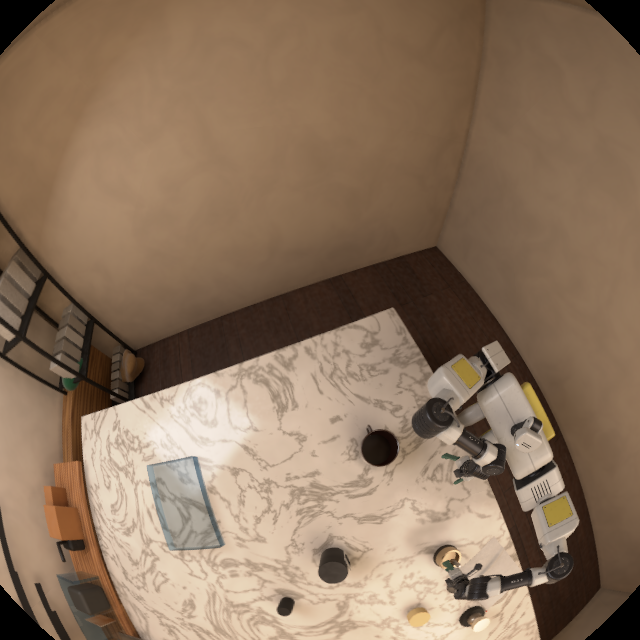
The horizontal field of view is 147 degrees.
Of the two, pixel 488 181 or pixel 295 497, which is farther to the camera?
pixel 488 181

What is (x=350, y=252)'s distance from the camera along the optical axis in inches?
93.16

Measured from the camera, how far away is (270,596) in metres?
0.628

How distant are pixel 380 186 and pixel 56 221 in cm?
249.8

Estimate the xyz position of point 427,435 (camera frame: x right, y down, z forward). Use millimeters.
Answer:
(317, 341, 638)

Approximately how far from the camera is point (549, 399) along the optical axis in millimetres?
1604

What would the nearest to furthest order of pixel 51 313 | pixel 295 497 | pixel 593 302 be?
pixel 295 497 → pixel 593 302 → pixel 51 313

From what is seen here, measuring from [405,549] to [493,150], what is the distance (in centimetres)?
276.0

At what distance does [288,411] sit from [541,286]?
2.160 metres

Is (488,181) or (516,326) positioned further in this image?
(516,326)

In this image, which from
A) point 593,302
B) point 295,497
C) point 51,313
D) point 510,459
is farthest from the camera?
point 51,313

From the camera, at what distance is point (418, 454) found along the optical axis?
0.989 metres

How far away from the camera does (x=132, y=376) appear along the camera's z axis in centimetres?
187.8

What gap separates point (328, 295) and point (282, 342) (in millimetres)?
654

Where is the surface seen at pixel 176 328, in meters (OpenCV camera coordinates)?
(-1.466, 0.087, 2.269)

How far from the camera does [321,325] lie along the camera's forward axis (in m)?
2.270

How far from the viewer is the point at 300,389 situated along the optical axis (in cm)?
120.7

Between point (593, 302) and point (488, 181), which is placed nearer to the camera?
point (593, 302)

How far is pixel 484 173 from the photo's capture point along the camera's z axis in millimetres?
1623

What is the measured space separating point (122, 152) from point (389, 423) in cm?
208.3

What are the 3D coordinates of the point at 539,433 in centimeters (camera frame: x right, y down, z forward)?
(69.5, 35.9, 51.6)

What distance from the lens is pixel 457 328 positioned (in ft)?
7.068

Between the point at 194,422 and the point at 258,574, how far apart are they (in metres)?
0.854
